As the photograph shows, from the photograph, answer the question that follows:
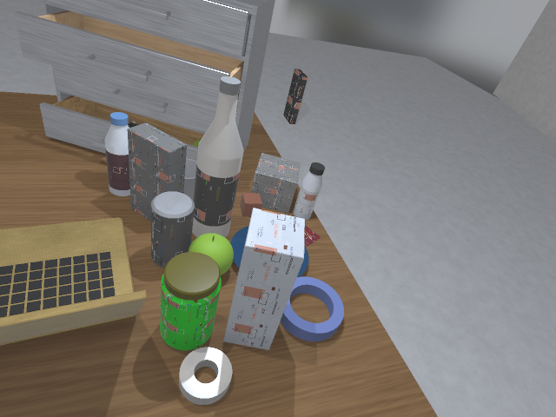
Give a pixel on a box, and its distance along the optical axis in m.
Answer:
(265,277), 0.432 m

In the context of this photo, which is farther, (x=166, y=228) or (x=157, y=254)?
(x=157, y=254)

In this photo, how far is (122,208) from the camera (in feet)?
2.281

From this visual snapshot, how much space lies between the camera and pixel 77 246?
587mm

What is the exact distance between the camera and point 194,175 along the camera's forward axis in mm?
747

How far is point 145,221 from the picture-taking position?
0.681m

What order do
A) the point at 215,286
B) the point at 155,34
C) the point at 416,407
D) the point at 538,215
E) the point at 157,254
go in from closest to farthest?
1. the point at 215,286
2. the point at 416,407
3. the point at 157,254
4. the point at 155,34
5. the point at 538,215

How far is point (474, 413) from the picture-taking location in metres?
1.185

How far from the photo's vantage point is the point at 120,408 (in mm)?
429

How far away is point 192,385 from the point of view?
1.475ft

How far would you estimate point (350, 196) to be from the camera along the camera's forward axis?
6.752 ft

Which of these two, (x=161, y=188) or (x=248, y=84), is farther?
(x=248, y=84)

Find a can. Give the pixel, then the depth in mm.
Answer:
[170, 226], 544 mm

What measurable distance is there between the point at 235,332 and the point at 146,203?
309 mm

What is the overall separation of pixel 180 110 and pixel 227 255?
0.376 m

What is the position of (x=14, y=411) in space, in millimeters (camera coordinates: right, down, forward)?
(-302, 232, 404)

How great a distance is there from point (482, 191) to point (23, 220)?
2.662 m

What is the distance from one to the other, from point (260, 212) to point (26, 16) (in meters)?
0.587

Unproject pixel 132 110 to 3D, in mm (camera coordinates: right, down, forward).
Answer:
(-330, -221, 798)
